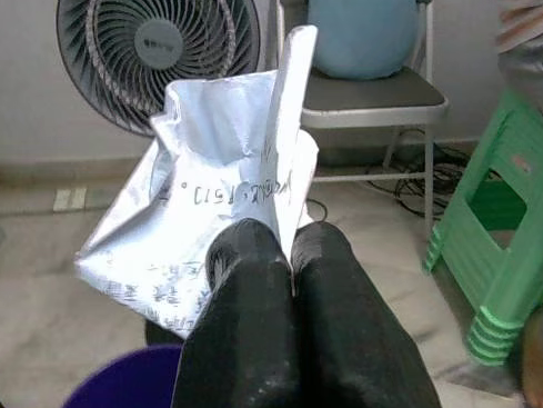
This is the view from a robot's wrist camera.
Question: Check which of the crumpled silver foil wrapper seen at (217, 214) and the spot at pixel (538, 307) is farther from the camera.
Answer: The spot at pixel (538, 307).

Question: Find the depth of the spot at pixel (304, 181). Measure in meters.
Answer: ~0.117 m.

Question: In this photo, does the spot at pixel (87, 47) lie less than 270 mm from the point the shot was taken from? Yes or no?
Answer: No.

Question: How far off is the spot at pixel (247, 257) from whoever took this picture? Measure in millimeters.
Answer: ~74 mm.

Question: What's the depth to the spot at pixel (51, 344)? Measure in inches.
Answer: ~38.6 in.

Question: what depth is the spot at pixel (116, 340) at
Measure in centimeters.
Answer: ~98.8 cm.

